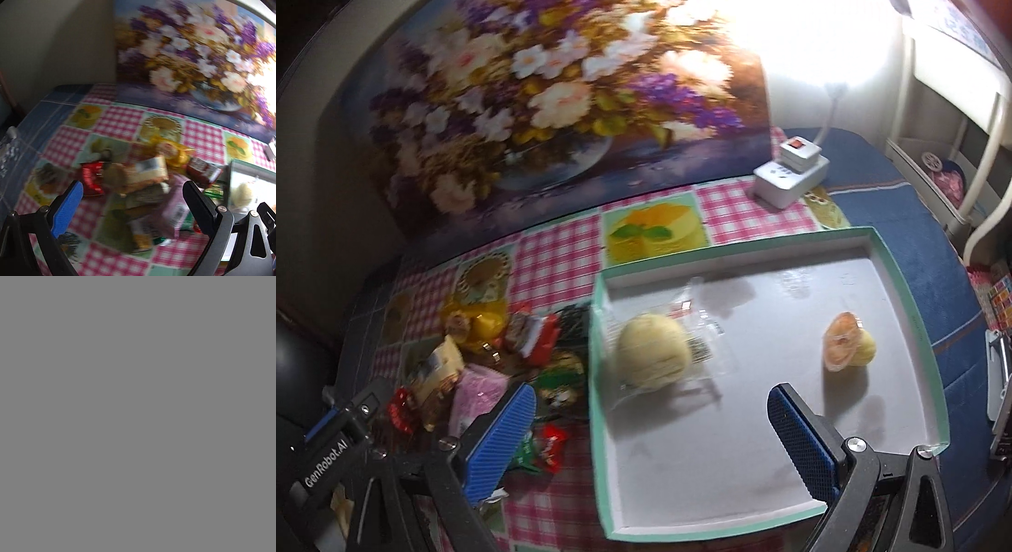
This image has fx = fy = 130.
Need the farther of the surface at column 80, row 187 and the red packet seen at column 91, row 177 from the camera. red packet seen at column 91, row 177
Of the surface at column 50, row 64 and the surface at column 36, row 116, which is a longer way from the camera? surface at column 50, row 64
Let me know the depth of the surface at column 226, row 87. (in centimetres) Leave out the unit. 28
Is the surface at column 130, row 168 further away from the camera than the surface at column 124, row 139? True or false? False
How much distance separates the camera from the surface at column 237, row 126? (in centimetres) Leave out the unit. 32
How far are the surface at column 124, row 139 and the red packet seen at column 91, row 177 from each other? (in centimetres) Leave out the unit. 13
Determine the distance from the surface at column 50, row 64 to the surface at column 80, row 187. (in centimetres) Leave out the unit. 73
